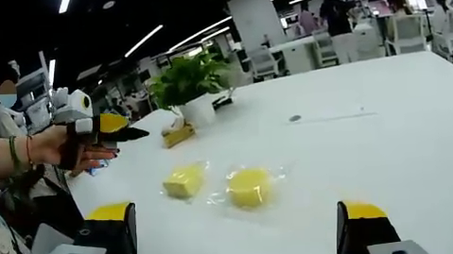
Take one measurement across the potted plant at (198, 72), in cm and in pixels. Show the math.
Actual span ≈ 26.8 cm
Edge pixels: (179, 106), (209, 54)
Apparent span = sqrt((209 - 179)^2 + (106 - 54)^2) = 60 px
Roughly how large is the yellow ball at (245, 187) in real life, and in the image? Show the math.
Actual span ≈ 7.7 cm
Edge pixels: (228, 187), (270, 187)
Apparent span = 270 - 228 = 42 px
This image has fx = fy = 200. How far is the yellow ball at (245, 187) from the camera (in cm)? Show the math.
Depth = focal length * actual span / apparent span = 200 * 7.7 / 42 = 36.7 cm
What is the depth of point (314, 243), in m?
0.222
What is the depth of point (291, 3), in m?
5.065
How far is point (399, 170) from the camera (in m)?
0.251
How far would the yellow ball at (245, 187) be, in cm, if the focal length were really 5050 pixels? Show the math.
Depth = focal length * actual span / apparent span = 5050 * 7.7 / 42 = 925.8 cm
